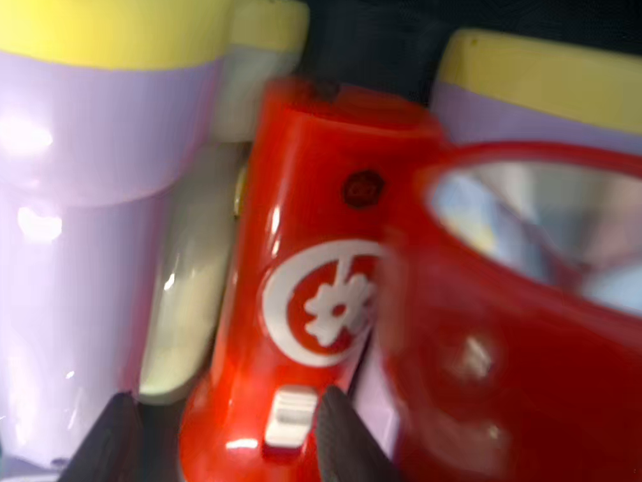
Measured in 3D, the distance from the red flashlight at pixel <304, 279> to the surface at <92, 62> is six centimetres.
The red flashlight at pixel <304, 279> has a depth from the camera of nine centimetres.
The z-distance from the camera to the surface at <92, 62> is five centimetres.
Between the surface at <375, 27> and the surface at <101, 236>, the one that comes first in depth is the surface at <101, 236>.
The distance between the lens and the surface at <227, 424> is eleven centimetres.
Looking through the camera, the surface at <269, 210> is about nine centimetres away.
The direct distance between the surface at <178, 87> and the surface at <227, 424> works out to eight centimetres.
